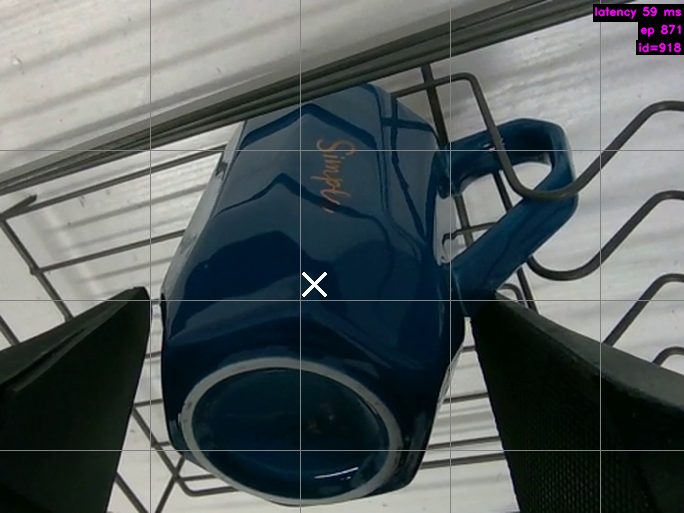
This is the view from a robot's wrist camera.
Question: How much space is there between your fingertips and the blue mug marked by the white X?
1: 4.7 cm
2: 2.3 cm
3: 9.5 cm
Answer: 1

